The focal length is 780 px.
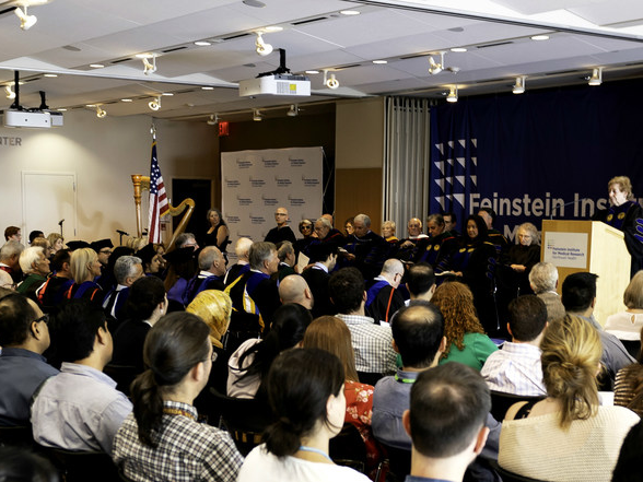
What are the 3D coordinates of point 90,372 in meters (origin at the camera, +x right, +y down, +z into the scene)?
(-0.84, 0.48, 2.84)

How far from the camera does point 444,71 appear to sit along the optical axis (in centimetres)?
933

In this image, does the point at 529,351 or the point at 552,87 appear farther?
the point at 552,87

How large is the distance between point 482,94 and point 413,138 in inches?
50.1

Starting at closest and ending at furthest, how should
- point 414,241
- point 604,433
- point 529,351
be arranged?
point 604,433 → point 529,351 → point 414,241

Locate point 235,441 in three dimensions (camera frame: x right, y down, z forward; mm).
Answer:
(-369, 862, 3353)

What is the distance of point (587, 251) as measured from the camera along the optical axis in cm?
653

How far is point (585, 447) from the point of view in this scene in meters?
2.35

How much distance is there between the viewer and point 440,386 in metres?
1.80

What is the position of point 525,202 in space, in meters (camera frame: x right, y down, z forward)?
(2.78, -0.52, 10.48)

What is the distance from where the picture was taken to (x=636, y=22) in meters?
6.38

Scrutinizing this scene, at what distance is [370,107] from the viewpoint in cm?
1168

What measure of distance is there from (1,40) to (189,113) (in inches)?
266

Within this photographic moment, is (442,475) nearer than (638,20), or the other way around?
(442,475)

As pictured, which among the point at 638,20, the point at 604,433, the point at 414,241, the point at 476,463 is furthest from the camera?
the point at 414,241

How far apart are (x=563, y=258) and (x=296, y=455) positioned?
5.26 meters

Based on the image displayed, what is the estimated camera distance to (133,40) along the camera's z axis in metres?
7.75

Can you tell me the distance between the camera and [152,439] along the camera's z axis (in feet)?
7.49

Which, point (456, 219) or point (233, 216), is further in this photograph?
point (233, 216)

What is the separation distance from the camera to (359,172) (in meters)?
12.0

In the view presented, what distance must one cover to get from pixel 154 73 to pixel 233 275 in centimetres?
448

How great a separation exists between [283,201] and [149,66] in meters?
5.56

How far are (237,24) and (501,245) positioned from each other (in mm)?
4235
